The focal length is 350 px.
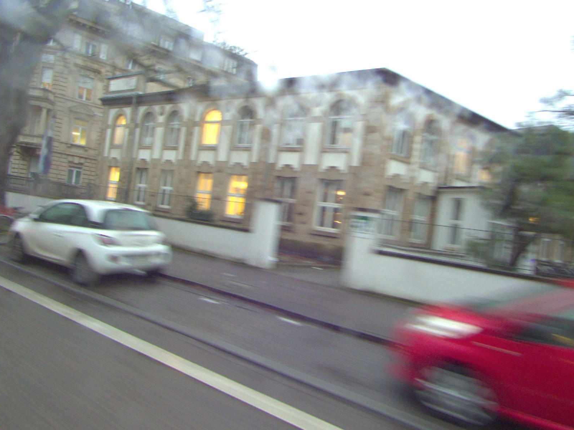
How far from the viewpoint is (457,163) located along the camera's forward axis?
1775cm

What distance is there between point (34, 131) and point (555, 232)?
1496 inches

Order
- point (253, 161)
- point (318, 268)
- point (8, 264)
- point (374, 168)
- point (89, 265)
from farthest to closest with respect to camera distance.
point (253, 161) > point (374, 168) > point (318, 268) > point (8, 264) > point (89, 265)

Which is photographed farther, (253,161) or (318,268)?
(253,161)

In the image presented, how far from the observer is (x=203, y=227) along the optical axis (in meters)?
11.4

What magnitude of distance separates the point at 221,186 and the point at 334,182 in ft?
21.8

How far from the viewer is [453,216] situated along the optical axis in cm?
1655

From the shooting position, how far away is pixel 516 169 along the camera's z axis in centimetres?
1067

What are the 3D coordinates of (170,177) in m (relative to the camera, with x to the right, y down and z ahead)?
(-7.12, -2.20, 21.91)

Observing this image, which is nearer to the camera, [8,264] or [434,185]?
[8,264]

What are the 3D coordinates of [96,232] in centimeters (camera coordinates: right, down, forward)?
(-344, 31, 649)

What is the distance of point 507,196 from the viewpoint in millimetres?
10761

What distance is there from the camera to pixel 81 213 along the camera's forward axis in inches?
269

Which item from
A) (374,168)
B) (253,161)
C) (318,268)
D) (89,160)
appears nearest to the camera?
(318,268)

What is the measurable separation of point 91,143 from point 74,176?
3300 mm

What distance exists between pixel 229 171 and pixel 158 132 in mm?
6654

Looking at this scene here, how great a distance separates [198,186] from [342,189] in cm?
880

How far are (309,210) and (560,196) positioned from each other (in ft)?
32.0

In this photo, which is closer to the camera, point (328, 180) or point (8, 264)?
point (8, 264)

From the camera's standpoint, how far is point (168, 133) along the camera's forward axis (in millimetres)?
22282

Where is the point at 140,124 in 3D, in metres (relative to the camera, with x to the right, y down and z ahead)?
(-9.49, -5.70, 23.47)

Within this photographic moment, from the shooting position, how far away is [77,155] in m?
32.7

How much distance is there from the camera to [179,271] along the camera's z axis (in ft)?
27.4
